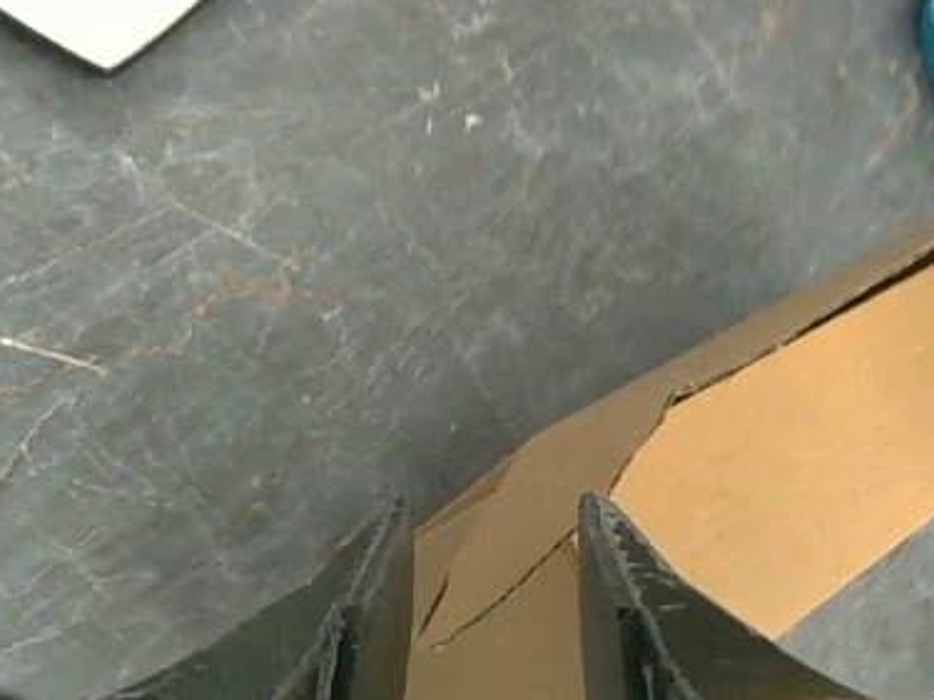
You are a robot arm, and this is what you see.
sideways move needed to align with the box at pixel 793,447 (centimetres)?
Right by 7.5 centimetres.
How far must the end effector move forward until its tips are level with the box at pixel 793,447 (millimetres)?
65 millimetres.
